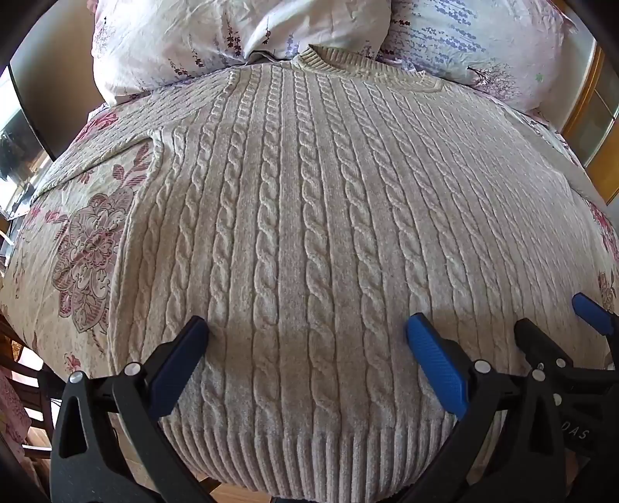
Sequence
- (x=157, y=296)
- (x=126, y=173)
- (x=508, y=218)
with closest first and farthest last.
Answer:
(x=157, y=296)
(x=508, y=218)
(x=126, y=173)

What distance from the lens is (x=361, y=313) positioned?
110 mm

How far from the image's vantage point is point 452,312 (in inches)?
4.24

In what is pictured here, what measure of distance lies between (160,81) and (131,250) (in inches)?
13.18

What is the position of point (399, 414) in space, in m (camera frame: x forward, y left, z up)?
(0.085, -0.042, -0.073)

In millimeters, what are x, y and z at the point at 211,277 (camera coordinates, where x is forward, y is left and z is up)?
(118, 52, -13)

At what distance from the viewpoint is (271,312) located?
110mm

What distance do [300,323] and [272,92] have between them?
0.787 ft

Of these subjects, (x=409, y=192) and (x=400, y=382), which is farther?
(x=409, y=192)

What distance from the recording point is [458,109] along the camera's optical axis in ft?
0.74

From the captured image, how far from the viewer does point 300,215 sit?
13.5cm

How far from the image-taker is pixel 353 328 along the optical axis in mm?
107

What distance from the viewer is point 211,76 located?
0.24 meters

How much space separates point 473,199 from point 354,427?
0.17 m

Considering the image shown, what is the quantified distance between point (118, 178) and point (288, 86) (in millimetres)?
207

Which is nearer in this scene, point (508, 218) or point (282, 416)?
point (282, 416)

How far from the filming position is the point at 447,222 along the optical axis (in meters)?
0.13
